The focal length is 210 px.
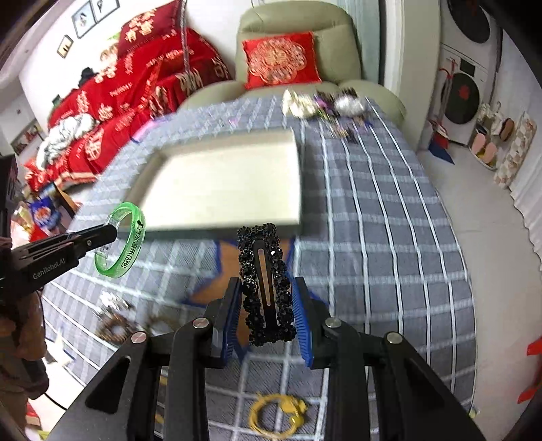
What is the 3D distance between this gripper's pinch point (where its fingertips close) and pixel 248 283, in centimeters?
1.7

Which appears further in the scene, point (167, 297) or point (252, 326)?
point (167, 297)

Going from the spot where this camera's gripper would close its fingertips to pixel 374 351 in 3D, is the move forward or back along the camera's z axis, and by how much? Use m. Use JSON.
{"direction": "back", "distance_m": 0.072}

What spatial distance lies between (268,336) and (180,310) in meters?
0.15

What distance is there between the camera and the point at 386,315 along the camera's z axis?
177mm

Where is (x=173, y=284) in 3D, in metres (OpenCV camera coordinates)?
(-0.113, 0.064, 0.234)

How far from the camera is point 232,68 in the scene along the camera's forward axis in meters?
1.33

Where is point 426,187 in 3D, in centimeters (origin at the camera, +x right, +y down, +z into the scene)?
(26.6, -7.4, 26.3)

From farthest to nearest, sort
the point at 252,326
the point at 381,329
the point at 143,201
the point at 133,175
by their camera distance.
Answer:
1. the point at 133,175
2. the point at 143,201
3. the point at 381,329
4. the point at 252,326

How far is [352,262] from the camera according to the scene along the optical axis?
218mm

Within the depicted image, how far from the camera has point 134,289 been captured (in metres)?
0.23

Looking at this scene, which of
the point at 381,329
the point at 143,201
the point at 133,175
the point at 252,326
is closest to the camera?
the point at 252,326

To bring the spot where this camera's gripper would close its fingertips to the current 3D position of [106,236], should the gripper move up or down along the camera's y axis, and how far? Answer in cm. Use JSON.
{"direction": "up", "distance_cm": 3.2}

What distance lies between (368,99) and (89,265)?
797 mm

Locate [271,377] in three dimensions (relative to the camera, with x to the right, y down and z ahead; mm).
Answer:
(6, 138, 164)

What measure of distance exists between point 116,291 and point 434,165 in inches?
67.69

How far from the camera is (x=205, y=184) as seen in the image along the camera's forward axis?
323mm

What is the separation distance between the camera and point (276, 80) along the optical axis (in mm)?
870

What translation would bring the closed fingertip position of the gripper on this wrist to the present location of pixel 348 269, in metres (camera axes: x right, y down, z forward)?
(0.090, 0.005, 0.086)

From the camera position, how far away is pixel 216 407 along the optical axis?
0.15 metres

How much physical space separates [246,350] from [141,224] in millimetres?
153

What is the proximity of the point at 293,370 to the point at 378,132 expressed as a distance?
17.93 inches

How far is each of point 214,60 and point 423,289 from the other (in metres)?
1.80

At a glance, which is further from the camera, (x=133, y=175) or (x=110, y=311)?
(x=133, y=175)

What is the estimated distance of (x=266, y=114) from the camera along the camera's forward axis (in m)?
0.45

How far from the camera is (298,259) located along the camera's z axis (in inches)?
9.10
